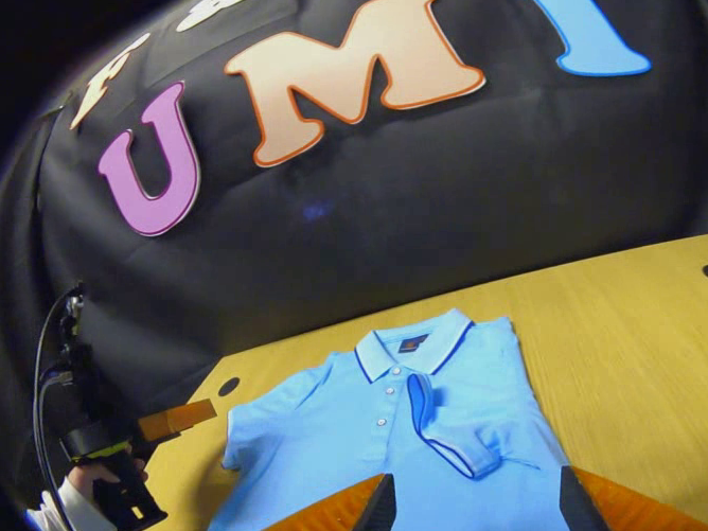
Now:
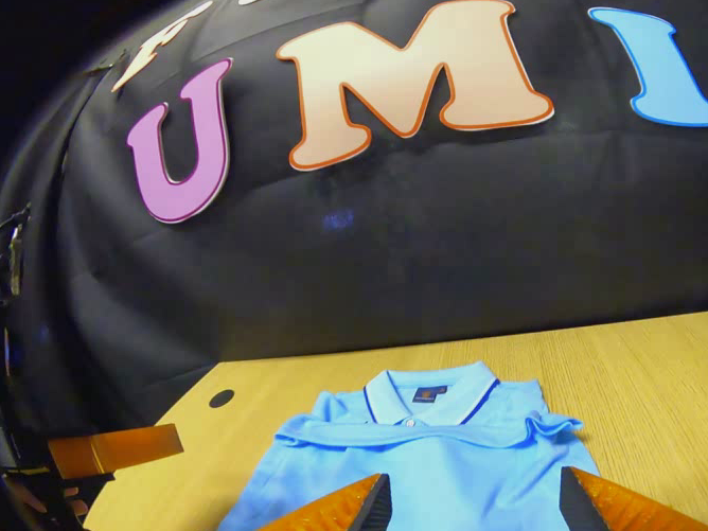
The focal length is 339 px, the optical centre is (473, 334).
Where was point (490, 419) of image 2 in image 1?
[466, 356]
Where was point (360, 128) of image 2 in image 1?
[313, 122]
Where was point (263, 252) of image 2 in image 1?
[246, 245]
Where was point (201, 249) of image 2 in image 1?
[188, 254]
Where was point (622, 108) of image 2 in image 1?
[550, 68]
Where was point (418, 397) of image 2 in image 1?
[402, 348]
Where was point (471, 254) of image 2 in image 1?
[431, 217]
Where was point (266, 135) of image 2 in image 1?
[230, 141]
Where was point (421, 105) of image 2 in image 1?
[363, 93]
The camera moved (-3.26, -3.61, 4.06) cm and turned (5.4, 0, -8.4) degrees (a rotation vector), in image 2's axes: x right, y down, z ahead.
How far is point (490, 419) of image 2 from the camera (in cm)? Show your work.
In image 1: (466, 356)
Lens distortion: too large to triangulate
Estimated depth ≈ 35.5 cm
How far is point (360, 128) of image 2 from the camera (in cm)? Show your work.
In image 1: (313, 122)
Lens distortion: too large to triangulate
Estimated depth ≈ 35.0 cm
